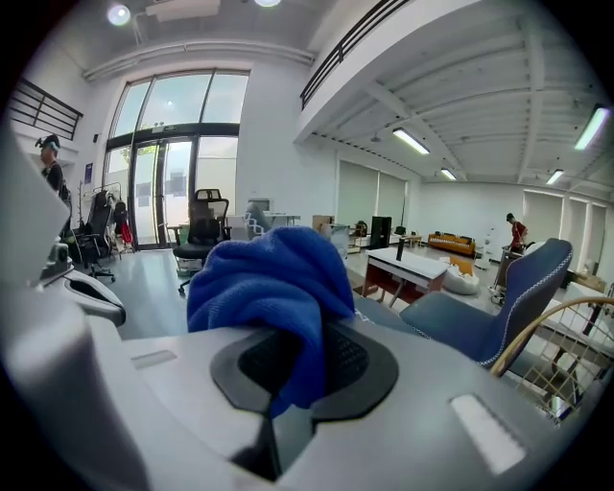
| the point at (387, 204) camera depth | 4.45 m |
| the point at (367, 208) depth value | 4.13 m |
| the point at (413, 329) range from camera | 0.41 m |
